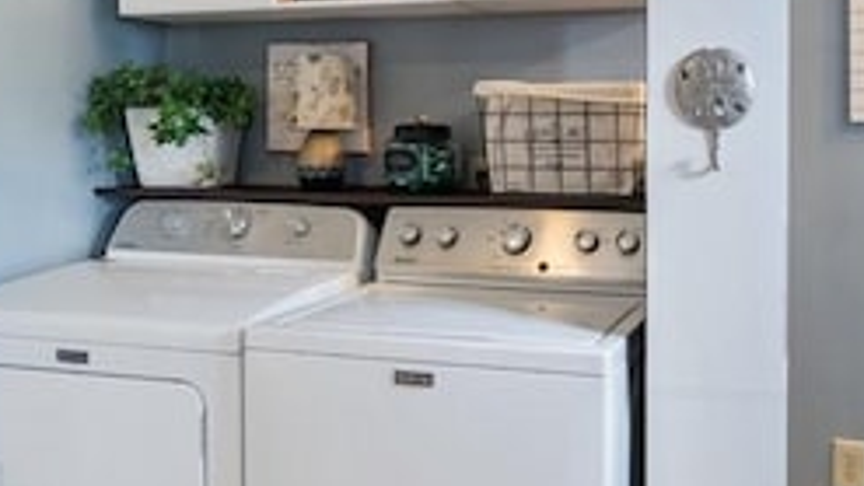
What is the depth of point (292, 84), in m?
2.627
